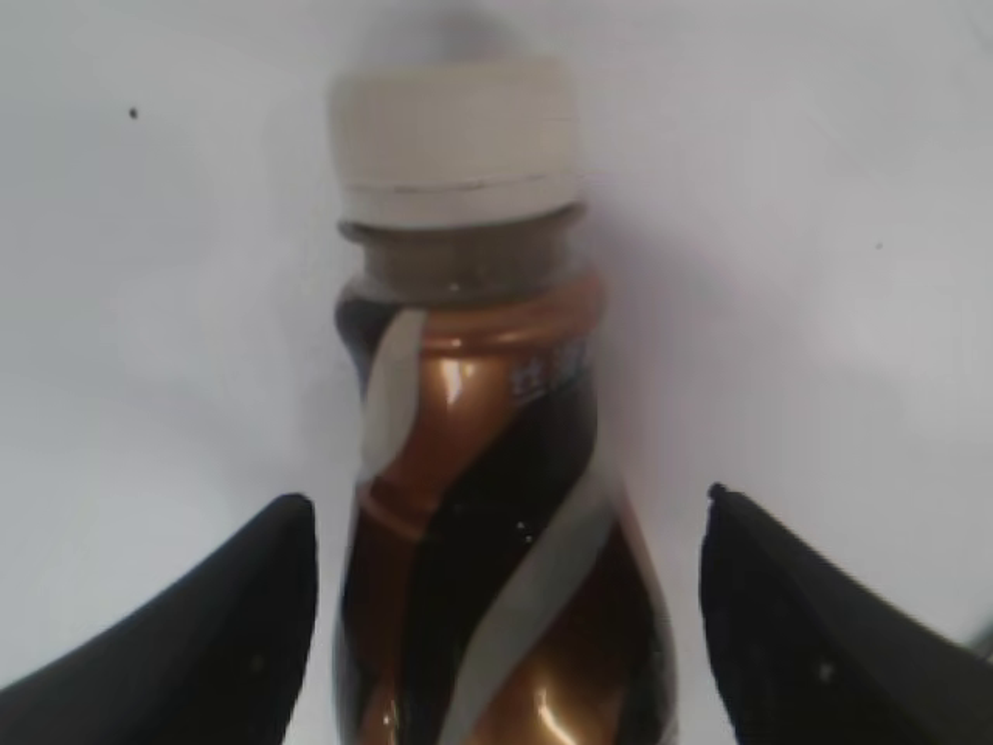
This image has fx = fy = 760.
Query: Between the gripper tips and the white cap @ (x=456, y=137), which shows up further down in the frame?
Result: The gripper tips.
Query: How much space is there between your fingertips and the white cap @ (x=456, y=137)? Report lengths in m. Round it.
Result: Roughly 0.07 meters.
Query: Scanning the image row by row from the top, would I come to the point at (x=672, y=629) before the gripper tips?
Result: No.
